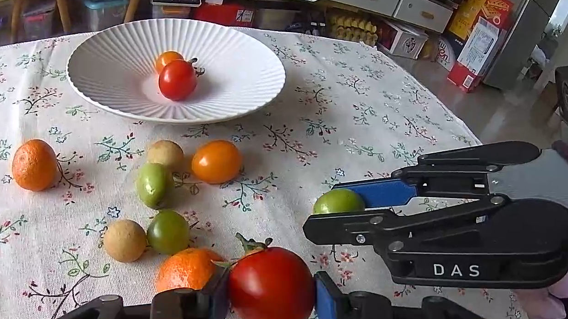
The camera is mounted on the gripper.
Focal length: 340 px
<question>quick one: does the white ribbed plate at x=112, y=72 move right or left to get to the orange tomato at x=216, y=161?</question>
<answer>Right.</answer>
<question>From the red tomato at x=178, y=78, which vertical direction in the image leads to the orange tomato at x=216, y=161? Say up or down.</question>
<answer>Down.</answer>
<question>Vertical direction only, in the image: which way is the orange tomato at x=216, y=161 from the white ribbed plate at x=112, y=72, up or down?</question>
<answer>Down.</answer>
<question>At a 0.7 inches opening, is the orange tomato at x=216, y=161 too wide for the gripper fingers?</question>
<answer>Yes.</answer>
